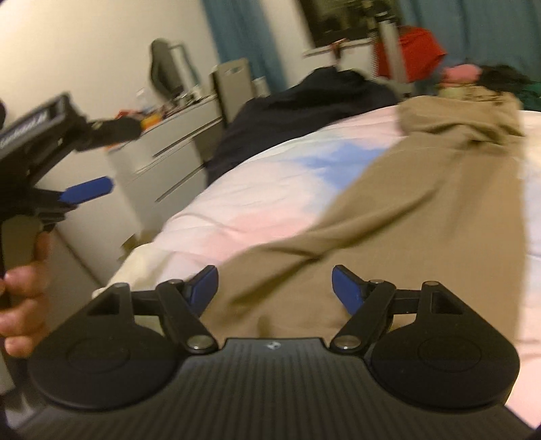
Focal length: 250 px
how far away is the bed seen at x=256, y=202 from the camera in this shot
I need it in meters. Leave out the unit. 0.412
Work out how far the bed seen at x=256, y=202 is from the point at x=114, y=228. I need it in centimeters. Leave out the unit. 114.0
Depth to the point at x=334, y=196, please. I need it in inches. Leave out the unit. 14.0
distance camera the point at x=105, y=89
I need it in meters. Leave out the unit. 1.040
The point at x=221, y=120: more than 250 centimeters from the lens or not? No.
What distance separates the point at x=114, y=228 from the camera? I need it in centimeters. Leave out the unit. 116.7
